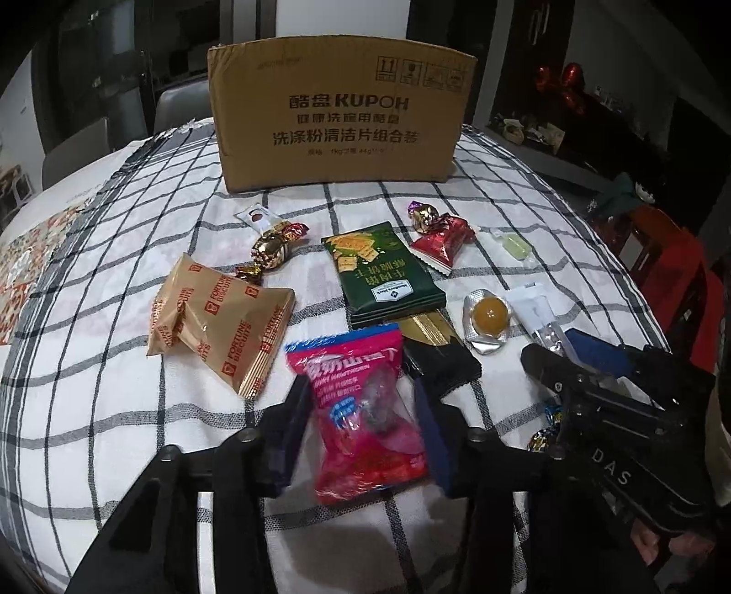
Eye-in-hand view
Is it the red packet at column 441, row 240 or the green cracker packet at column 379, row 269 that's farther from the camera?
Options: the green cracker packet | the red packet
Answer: the red packet
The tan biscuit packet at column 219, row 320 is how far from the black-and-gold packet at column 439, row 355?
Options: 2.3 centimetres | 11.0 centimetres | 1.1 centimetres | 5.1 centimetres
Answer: 11.0 centimetres
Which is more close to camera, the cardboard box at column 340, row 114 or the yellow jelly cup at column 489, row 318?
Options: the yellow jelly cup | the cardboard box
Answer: the yellow jelly cup
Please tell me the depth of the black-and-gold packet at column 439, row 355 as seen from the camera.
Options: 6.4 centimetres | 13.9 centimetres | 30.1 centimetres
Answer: 13.9 centimetres
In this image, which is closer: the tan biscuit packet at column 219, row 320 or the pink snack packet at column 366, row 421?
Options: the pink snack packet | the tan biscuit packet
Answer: the pink snack packet
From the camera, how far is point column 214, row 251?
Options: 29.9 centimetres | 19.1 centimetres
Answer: 19.1 centimetres
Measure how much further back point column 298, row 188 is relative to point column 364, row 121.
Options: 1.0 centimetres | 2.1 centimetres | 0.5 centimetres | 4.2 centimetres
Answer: 4.2 centimetres
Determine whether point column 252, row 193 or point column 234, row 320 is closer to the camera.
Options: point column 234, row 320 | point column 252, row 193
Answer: point column 234, row 320
